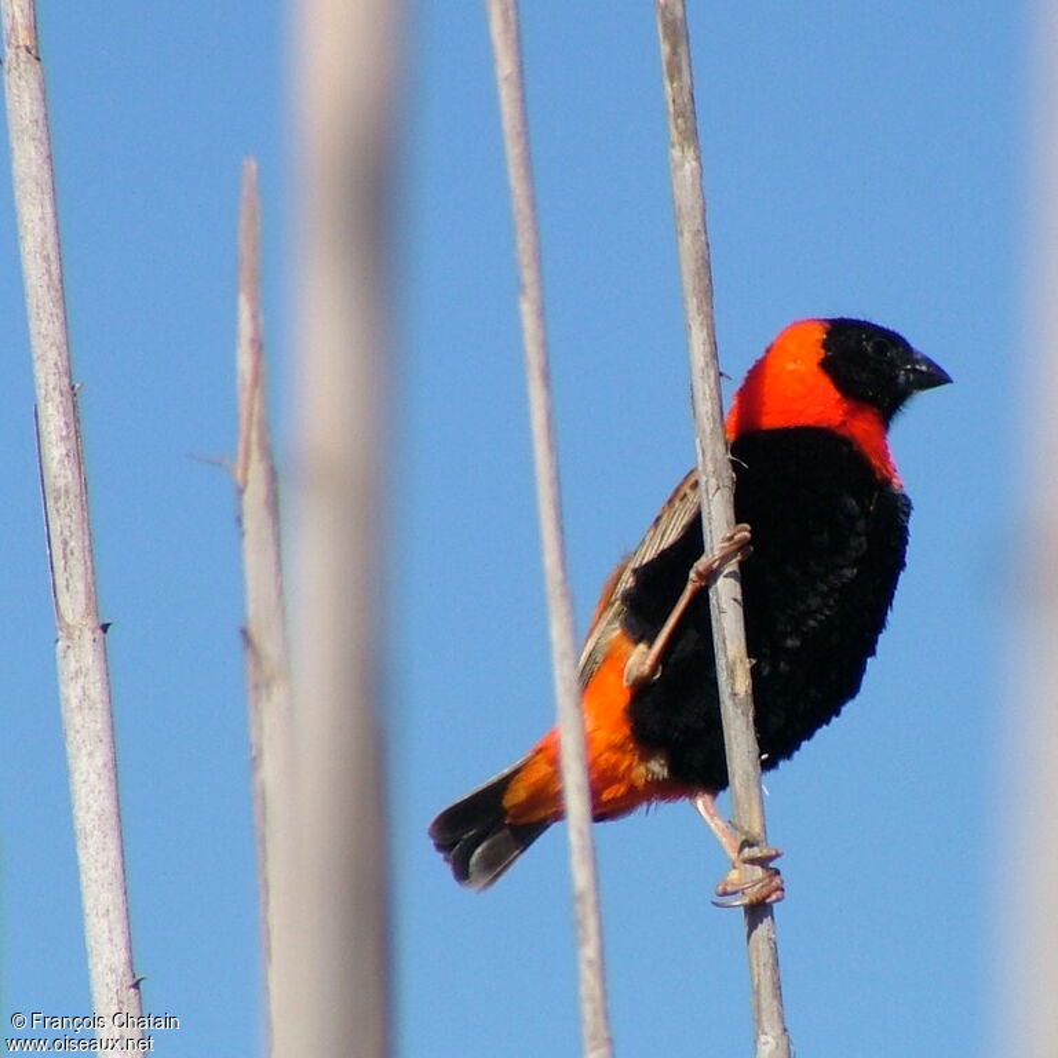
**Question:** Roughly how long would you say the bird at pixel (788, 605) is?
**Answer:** 10.3 cm

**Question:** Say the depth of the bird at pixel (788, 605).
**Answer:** 42.4 cm

